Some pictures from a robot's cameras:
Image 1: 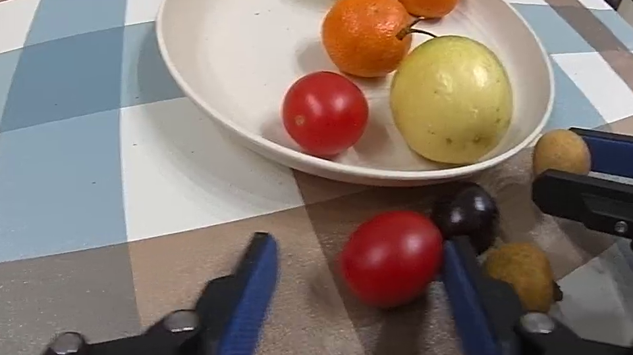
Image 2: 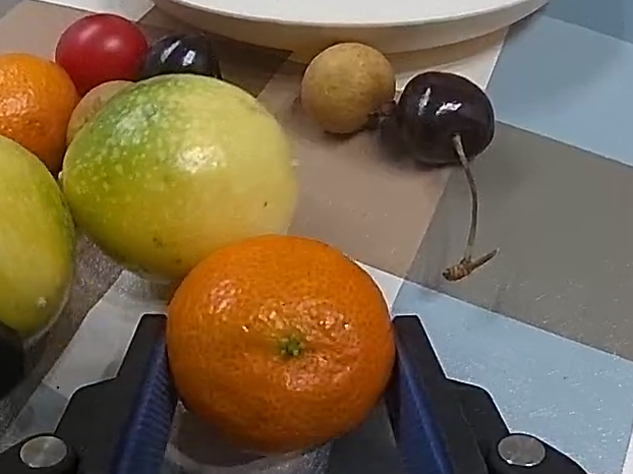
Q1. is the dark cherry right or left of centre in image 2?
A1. left

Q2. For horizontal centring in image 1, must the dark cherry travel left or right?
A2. left

